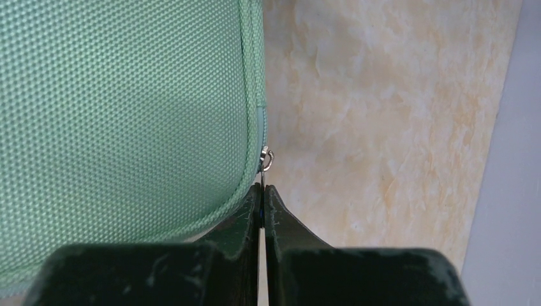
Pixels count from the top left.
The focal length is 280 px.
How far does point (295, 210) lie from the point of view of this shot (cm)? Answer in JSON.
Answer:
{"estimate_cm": 25.7}
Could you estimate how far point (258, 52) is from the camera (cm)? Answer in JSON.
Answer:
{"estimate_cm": 12.0}
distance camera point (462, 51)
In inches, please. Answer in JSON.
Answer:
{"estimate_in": 14.8}
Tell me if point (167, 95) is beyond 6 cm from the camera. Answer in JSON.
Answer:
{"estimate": true}
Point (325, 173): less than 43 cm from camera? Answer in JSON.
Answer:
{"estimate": true}
